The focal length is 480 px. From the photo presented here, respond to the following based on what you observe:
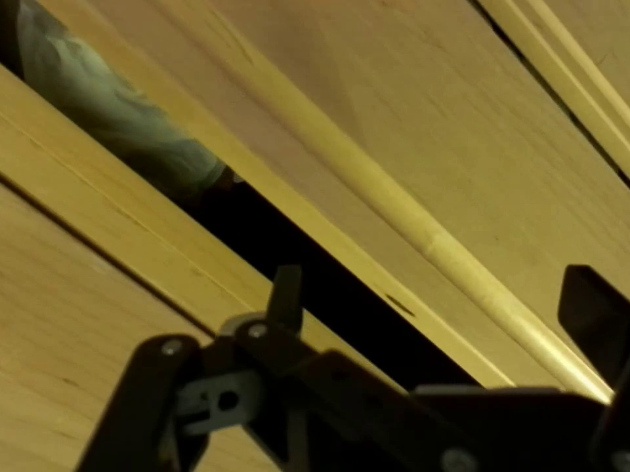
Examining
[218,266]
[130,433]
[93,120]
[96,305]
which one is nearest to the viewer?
[130,433]

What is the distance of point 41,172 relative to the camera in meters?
0.22

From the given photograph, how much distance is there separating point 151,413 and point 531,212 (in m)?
0.24

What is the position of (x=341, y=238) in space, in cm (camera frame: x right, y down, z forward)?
(1.1, 0.1, 20.2)

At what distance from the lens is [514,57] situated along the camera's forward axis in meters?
0.31

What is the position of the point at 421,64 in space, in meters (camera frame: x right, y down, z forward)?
(0.058, -0.093, 0.259)

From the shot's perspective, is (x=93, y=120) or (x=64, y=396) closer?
(x=64, y=396)

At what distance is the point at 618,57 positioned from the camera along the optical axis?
0.41 meters

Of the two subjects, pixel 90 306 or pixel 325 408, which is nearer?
pixel 325 408

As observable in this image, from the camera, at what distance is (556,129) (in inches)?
12.37

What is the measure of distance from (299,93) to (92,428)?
0.529 ft

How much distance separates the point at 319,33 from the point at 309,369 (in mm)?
180

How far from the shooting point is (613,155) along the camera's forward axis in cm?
37.3

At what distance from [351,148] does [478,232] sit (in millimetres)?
81

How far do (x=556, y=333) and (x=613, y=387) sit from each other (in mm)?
130

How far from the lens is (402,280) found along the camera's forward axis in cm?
20.8

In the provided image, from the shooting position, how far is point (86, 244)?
0.22 m

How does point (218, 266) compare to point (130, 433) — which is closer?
point (130, 433)

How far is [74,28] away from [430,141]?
0.16 metres

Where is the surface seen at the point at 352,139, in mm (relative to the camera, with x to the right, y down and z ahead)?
(17, -44, 217)

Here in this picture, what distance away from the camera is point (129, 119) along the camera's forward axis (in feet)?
1.03

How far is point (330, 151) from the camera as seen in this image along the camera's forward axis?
0.691 ft

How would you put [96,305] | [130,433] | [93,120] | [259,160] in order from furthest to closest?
[93,120] > [96,305] > [259,160] > [130,433]
